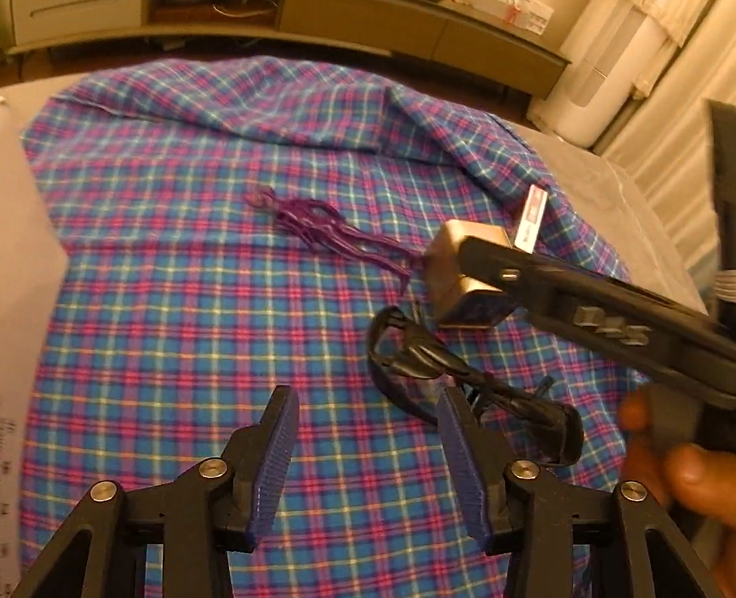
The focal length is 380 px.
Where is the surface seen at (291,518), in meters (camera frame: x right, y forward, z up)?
(-0.035, 0.153, -0.101)

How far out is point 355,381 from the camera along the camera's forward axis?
20.0 centimetres

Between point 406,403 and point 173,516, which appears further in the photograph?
point 406,403

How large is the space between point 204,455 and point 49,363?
102 mm

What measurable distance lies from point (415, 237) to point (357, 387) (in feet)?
0.40

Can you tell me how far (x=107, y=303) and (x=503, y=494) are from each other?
0.21 m

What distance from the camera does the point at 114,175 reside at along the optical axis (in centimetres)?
22.0

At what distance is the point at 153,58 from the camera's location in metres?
1.08

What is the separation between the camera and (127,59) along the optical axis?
104.5 cm

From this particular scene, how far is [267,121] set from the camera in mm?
287

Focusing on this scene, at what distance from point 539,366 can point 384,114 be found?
0.738 feet

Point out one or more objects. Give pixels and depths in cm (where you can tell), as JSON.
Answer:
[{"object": "gold box", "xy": [456, 284]}, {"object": "plaid cloth", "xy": [185, 259], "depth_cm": 20.7}]

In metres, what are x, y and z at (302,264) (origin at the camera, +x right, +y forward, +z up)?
(-0.040, 0.231, 0.021)

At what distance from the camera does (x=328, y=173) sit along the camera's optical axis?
0.27m

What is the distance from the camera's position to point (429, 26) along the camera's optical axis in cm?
107.7

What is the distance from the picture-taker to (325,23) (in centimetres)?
103.8

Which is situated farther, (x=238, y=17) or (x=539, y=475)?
(x=238, y=17)

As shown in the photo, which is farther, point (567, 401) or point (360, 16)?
point (360, 16)
